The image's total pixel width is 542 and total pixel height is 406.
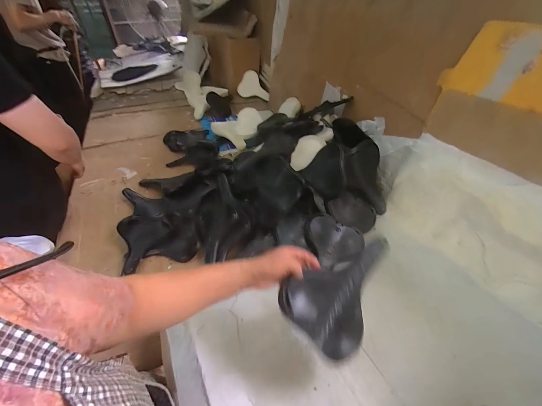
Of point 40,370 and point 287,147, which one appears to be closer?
point 40,370

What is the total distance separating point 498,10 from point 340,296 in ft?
3.00

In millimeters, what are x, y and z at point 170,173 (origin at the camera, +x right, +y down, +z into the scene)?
(-467, -136, 1129)

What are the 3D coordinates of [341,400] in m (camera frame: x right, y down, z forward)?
(0.139, 0.389, 0.475)

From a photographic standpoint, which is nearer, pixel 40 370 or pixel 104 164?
pixel 40 370

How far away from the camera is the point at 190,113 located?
5.014 feet

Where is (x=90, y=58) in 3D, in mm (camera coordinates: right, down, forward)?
(-1600, -1283, 2142)

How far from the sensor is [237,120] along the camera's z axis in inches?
56.81

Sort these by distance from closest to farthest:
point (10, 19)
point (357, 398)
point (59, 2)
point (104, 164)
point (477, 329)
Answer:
point (357, 398) < point (477, 329) < point (104, 164) < point (10, 19) < point (59, 2)

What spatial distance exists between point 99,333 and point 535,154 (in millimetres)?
901

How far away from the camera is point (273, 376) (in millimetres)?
513

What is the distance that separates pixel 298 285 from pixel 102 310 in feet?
0.97

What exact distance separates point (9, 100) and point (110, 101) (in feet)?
3.85

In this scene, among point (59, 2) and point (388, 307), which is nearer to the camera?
point (388, 307)

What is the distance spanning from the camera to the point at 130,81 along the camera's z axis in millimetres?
1700

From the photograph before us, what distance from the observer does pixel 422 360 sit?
510 mm

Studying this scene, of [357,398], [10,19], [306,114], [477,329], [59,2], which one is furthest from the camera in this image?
[59,2]

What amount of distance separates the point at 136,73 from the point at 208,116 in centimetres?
88.0

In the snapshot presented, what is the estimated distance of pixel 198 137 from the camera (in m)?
1.30

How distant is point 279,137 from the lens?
1003 millimetres

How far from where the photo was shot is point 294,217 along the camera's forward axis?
2.452ft

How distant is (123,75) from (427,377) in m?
2.32

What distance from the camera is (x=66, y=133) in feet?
2.29
